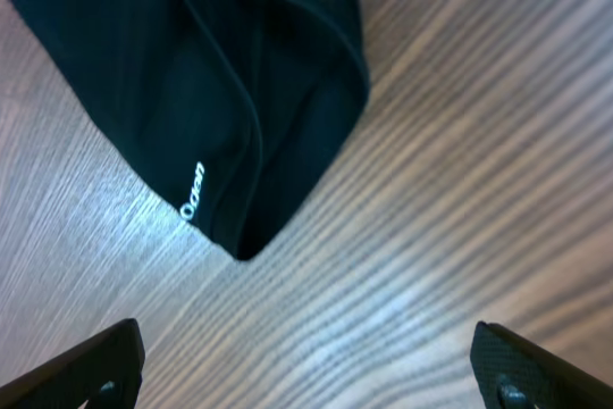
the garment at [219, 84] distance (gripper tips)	4.3 inches.
